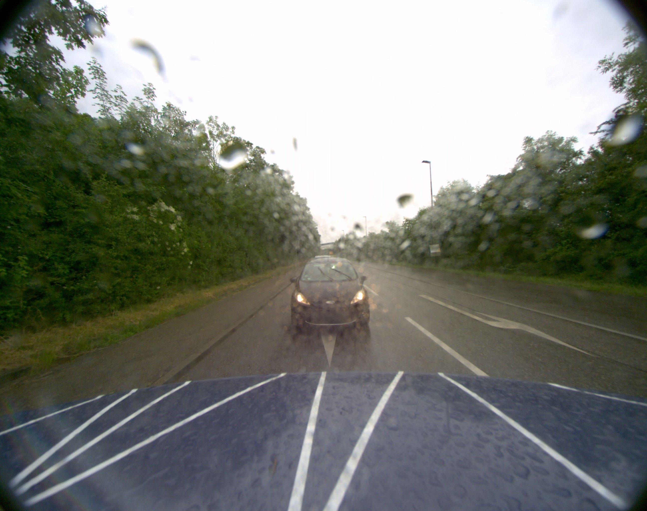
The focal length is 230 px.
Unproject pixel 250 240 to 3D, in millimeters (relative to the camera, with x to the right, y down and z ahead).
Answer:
(-5660, -1303, 17321)

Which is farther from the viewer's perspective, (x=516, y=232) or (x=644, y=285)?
(x=516, y=232)

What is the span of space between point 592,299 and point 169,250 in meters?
13.7

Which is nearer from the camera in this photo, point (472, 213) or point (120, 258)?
point (120, 258)

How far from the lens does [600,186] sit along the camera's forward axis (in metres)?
9.16

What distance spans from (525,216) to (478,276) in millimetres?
4070

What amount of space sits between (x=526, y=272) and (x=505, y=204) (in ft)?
21.7

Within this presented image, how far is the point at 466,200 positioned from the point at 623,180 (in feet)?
25.6

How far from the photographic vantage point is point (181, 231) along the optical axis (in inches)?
335

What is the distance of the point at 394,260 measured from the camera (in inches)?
1410

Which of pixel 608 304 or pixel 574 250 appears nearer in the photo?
pixel 608 304

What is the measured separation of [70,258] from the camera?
495cm

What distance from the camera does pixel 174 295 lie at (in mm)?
8009

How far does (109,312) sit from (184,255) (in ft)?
10.2

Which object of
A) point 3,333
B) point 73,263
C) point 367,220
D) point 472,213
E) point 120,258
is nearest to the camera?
point 3,333

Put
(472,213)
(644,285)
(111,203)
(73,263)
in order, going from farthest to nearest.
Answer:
(472,213) → (644,285) → (111,203) → (73,263)

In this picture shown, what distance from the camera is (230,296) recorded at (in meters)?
9.90

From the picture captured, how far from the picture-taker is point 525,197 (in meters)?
12.4

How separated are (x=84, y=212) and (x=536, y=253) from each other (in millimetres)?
18662

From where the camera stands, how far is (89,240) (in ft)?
18.0

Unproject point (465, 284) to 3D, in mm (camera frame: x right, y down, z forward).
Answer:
(6827, 1269, 11003)

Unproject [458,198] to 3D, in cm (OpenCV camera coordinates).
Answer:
(1049, -465, 1783)

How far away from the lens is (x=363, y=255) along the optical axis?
200 feet
